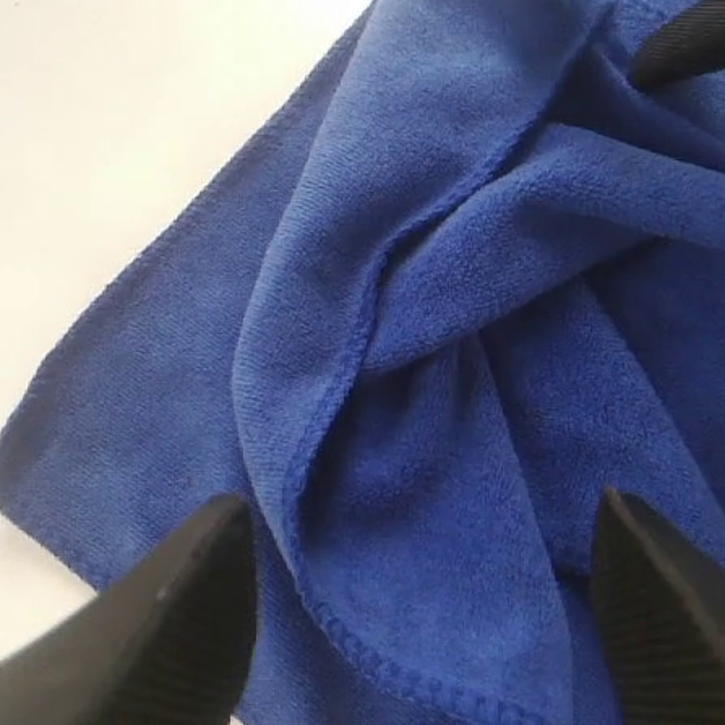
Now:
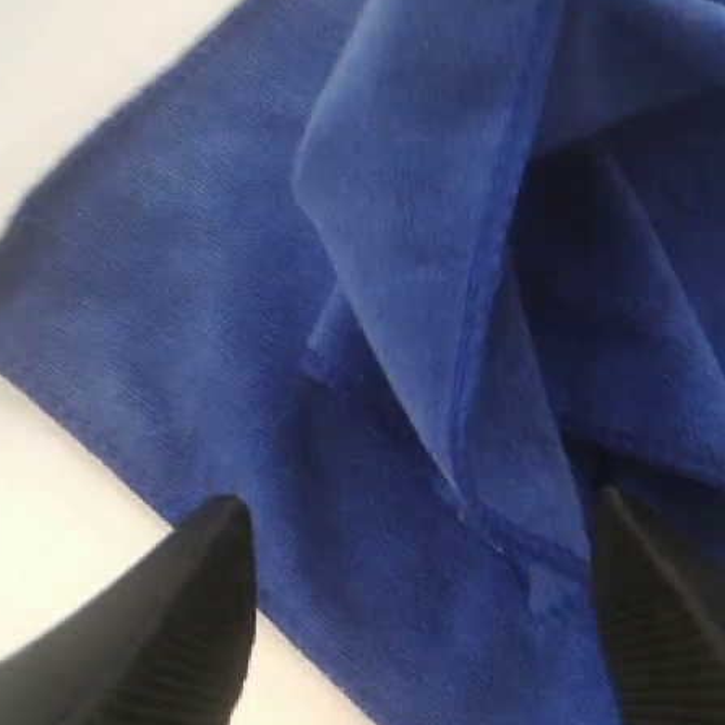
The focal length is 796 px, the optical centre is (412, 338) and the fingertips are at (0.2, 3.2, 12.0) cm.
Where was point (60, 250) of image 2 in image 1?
[78, 411]
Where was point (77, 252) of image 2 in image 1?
[93, 411]
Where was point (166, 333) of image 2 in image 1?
[178, 485]
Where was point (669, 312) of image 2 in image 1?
[652, 432]
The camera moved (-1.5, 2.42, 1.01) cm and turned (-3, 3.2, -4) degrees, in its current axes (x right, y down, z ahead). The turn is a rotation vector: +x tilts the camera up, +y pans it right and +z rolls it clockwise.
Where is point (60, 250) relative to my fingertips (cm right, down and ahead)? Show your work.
Match in image 1: (78, 411)
Lens distortion: small
With the camera's turn undone = (78, 411) rotated by (3, -3.2, 4) degrees = (22, 345)
Shift in y = 345 − 250 = 95 px
Pixels from centre = 345 − 338 = 7 px
Depth = (focal length × move down − pixels from centre × move ahead) ÷ shift = (796 × 2.42 − 7 × 1.01) ÷ 95 = (1926.32 − 7.07) ÷ 95 = 1919.25 ÷ 95 = 20.2 cm
Right of the camera = (x − centre x) × depth ÷ focal length = (60 − 412) × 20.2 ÷ 796 = -8.9 cm
Down from the camera = (y − centre y) × depth ÷ focal length = (250 − 338) × 20.2 ÷ 796 = -2.2 cm
From the fingertips = (right, down, depth) − fingertips = (-8.9, -2.2, 20.2) − (0.2, 3.2, 12.0) = (-9.1, -5.4, 8.2) cm
Is that point where the fingertips would close? no
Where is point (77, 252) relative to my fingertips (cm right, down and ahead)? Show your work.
Match in image 1: (93, 411)
Lens distortion: small
With the camera's turn undone = (93, 411) rotated by (3, -3.2, 4) degrees = (38, 346)
Shift in y = 346 − 252 = 94 px
Pixels from centre = 346 − 338 = 8 px
Depth = (focal length × move down − pixels from centre × move ahead) ÷ shift = (796 × 2.42 − 8 × 1.01) ÷ 94 = (1926.32 − 8.08) ÷ 94 = 1918.24 ÷ 94 = 20.4 cm
Right of the camera = (x − centre x) × depth ÷ focal length = (77 − 412) × 20.4 ÷ 796 = -8.6 cm
Down from the camera = (y − centre y) × depth ÷ focal length = (252 − 338) × 20.4 ÷ 796 = -2.2 cm
From the fingertips = (right, down, depth) − fingertips = (-8.6, -2.2, 20.4) − (0.2, 3.2, 12.0) = (-8.8, -5.4, 8.4) cm
Is that point where the fingertips would close? no
